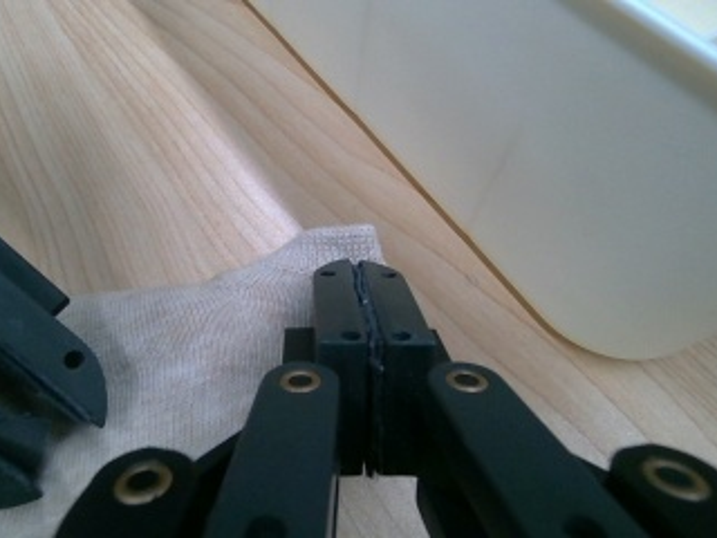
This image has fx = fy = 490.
Question: Give the range difference of point (225, 68) relative to point (171, 281).
(a) 8.7 cm
(b) 5.0 cm
(c) 15.1 cm
(d) 26.3 cm
Answer: b

Question: Answer this for the image: point (332, 28) closer to the camera than point (426, 413)?
(a) Yes
(b) No
Answer: b

Question: distance from camera to point (104, 294)?
(a) 20.1 cm
(b) 10.2 cm
(c) 7.3 cm
(d) 14.3 cm
Answer: b

Question: What is the depth value of point (213, 312)?
(a) 10.4 cm
(b) 5.1 cm
Answer: a

Question: How far does point (489, 48) lie from the point of view of this shot?
(a) 24.9 cm
(b) 7.0 cm
(c) 16.3 cm
(d) 10.7 cm
Answer: d

